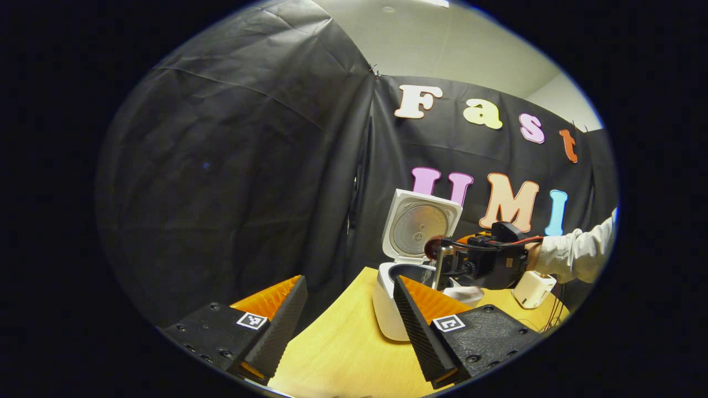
Prompt: So how far away from us is the surface at (244, 98) in this picture? Report lengths in millimeters. Leave out the unit.
Response: 277

Prompt: So how far away from us is the surface at (502, 176) in this picture? Report lengths in millimeters. Leave out the unit.
Response: 653

Prompt: So how far away from us is the surface at (217, 135) in this picture? Report lengths in millimeters. Leave out the unit.
Response: 259

Prompt: So how far away from us is the surface at (349, 257) in this picture? Report lengths in millimeters. Leave out the unit.
Response: 908

